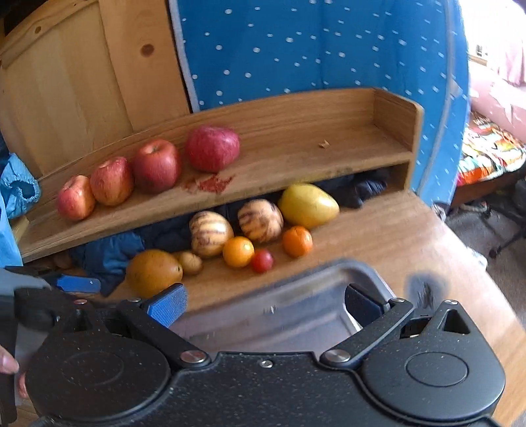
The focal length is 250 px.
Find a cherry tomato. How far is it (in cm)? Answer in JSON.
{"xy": [262, 263], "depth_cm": 26.5}
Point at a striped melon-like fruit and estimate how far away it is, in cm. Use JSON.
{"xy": [260, 217], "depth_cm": 27.2}
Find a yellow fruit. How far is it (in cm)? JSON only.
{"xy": [305, 205], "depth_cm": 27.9}
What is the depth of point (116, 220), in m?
0.269
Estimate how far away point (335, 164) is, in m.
0.292
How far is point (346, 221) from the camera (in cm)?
31.2
